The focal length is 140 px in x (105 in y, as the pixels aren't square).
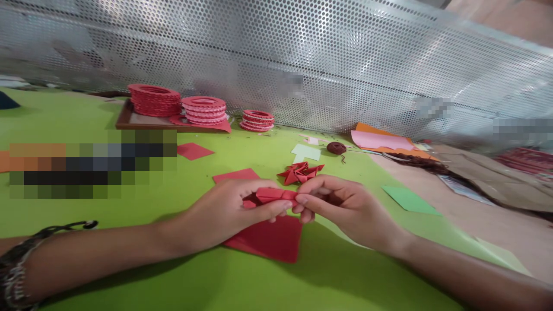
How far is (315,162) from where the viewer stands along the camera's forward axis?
0.353 meters

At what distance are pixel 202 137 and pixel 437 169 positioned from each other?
0.769 meters

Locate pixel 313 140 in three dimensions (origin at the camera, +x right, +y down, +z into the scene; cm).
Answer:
(15.3, -7.2, 50.3)

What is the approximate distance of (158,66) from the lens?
50.02 inches

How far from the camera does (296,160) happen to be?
1.130 feet

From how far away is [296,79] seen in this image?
1.234m

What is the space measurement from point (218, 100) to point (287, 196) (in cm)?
42.7

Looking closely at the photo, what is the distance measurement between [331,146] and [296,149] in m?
0.104

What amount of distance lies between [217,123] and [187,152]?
0.563ft

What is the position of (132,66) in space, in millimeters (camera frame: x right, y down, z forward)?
(-1336, -1113, 1310)

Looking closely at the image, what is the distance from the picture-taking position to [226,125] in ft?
1.435

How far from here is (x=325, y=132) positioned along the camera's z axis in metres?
0.661

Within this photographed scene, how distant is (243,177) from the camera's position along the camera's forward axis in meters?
0.248

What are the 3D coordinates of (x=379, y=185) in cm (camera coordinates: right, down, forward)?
(24.0, 9.1, 30.6)

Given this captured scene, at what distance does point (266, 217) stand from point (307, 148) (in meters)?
0.328

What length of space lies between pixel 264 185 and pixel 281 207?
3.1cm

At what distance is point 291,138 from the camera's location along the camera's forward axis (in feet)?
1.580

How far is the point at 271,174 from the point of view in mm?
271
